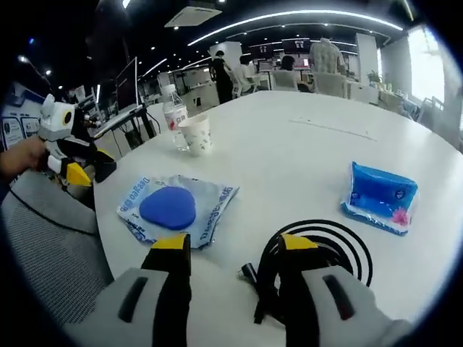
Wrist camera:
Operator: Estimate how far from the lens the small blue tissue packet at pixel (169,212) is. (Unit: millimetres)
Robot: 205 millimetres
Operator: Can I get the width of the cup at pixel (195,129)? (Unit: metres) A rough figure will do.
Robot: 0.06 metres
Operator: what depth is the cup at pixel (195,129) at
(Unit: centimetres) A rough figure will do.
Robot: 31 centimetres
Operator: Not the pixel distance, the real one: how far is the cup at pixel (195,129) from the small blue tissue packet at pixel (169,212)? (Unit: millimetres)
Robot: 183 millimetres
